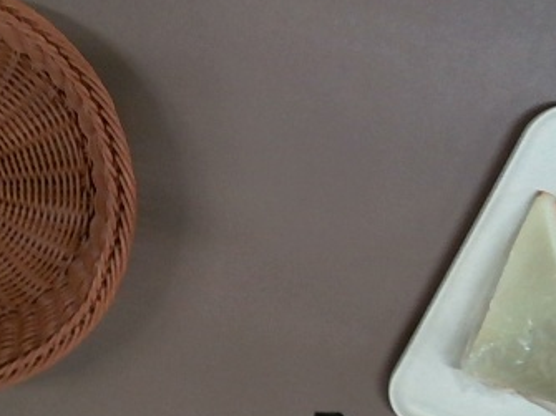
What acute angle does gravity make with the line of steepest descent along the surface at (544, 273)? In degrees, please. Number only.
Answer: 16
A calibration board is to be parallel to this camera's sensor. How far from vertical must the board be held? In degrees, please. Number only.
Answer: 75
